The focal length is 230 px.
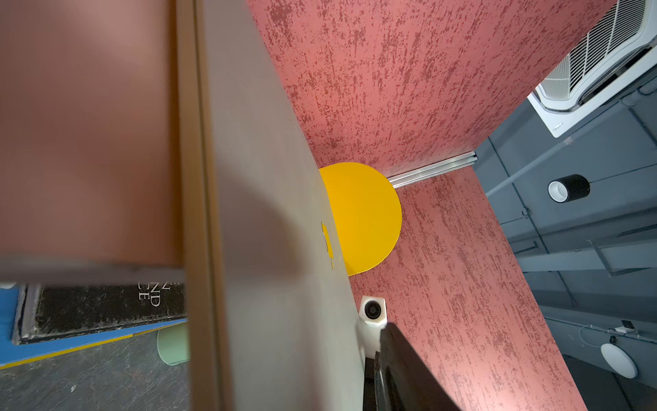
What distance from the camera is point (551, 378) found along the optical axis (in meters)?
0.65

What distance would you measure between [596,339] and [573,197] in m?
1.52

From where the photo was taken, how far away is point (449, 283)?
75.3 centimetres

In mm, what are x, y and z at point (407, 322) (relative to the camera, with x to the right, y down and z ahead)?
(261, 356, 744)

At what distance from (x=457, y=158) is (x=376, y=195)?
552 millimetres

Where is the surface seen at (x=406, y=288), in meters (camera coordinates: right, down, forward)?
(0.269, 0.262, 0.771)

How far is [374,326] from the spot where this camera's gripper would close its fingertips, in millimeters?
238

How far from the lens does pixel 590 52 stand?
1.34 m

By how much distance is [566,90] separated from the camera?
1.53 meters

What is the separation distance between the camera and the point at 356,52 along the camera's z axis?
321 mm

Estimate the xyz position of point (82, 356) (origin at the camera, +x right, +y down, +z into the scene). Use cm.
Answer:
(-37.4, 21.9, 35.3)

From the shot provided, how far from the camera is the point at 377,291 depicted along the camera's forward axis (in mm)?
782

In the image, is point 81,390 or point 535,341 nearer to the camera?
point 81,390

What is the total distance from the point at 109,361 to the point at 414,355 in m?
0.54

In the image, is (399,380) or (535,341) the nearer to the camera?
(399,380)

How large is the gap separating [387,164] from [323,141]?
11.50 inches

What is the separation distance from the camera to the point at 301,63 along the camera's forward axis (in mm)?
317

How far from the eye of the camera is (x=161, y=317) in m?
0.32

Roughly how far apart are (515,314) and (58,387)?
3.369ft

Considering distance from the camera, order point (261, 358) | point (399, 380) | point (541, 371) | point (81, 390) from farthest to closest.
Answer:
point (541, 371)
point (81, 390)
point (399, 380)
point (261, 358)

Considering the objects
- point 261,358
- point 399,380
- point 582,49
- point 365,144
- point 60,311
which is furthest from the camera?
point 582,49

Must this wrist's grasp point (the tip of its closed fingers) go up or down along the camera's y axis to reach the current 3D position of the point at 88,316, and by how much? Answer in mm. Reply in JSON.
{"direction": "down", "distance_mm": 56}

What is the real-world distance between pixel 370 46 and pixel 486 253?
733 millimetres

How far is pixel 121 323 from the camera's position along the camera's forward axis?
0.862 ft

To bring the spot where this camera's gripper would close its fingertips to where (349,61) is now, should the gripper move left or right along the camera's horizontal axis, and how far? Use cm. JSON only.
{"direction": "right", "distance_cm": 3.4}

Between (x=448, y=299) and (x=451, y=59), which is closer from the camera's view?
(x=451, y=59)

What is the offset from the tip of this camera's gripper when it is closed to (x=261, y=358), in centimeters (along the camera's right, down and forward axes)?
(-1.4, -2.0, -4.6)
